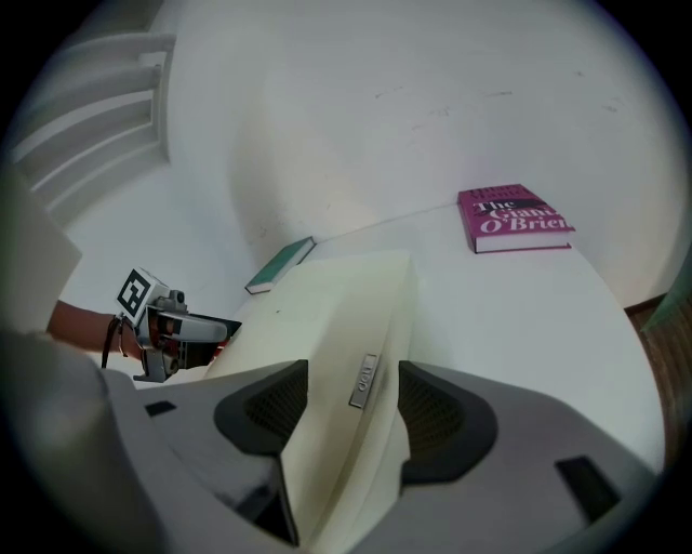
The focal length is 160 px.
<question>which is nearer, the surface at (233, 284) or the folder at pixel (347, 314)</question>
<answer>The folder at pixel (347, 314)</answer>
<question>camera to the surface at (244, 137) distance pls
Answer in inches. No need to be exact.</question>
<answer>16 in</answer>
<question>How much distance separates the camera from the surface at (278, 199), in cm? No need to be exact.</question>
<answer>53 cm</answer>
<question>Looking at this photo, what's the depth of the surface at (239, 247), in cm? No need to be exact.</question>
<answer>79 cm</answer>
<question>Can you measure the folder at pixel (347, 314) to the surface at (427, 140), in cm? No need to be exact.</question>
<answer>43 cm</answer>
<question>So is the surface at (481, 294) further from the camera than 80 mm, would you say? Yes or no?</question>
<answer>Yes</answer>
